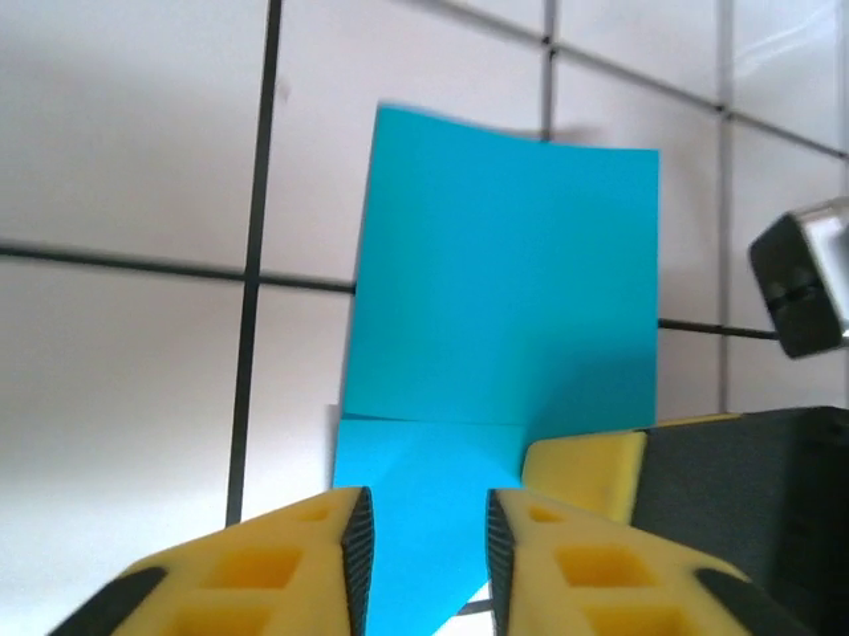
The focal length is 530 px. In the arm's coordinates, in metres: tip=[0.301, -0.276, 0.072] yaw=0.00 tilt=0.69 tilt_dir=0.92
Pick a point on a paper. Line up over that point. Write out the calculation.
Paper: at (506, 331)
Going straight down, the gripper lands at: (325, 452)
Error right in the picture ≈ 0.062 m
Error up in the picture ≈ 0.036 m
Picture right, in the arm's axes = (cos(yaw), sin(yaw)) = (cos(0.00), sin(0.00)) = (1.000, 0.000)
Picture up, in the arm's axes = (-sin(yaw), cos(yaw)) = (0.000, 1.000)
Move = error right × picture right + error up × picture up = 0.062 × (1.000, 0.000) + 0.036 × (0.000, 1.000) = (0.062, 0.036) m
Target = tip + move = (0.301, -0.276) + (0.062, 0.036) = (0.363, -0.240) m
Distance to move = √(0.062² + 0.036²) = 0.072 m
Lined up to begin with (within 0.02 m)? 0.072 ≥ 0.02, so no
